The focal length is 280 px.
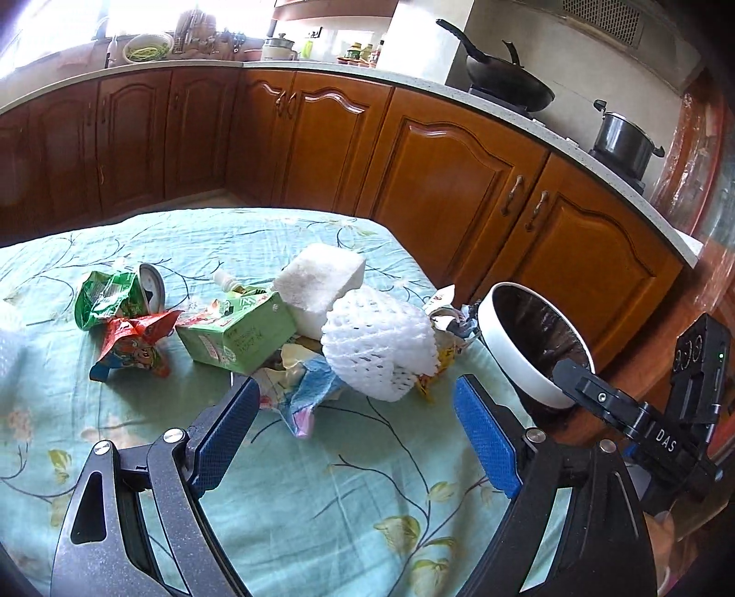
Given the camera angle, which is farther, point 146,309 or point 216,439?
point 146,309

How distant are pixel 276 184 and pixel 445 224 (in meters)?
0.721

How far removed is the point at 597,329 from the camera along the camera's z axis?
512 mm

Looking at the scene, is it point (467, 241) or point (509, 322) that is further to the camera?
point (467, 241)

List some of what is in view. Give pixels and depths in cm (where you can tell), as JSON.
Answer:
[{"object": "trash bin", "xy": [519, 368], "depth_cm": 24.9}, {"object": "yellow wrapper", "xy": [443, 361]}, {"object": "white foam net", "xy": [379, 352]}]

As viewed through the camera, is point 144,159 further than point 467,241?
Yes

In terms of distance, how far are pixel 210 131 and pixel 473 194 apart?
3.976ft

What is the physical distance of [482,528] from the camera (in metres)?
0.140

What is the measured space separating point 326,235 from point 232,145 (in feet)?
3.912

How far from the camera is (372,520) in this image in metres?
0.137

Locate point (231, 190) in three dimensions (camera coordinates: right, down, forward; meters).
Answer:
(-0.647, -0.586, 1.315)

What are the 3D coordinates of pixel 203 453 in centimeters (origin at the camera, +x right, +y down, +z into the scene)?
(-4.3, 4.4, 6.5)

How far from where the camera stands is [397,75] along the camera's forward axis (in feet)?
1.888

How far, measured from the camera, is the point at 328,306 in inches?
6.89

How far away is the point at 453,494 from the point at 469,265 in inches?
25.09

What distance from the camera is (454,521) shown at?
0.446 feet

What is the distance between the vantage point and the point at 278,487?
14.2 cm

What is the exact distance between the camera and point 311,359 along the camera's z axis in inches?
6.65
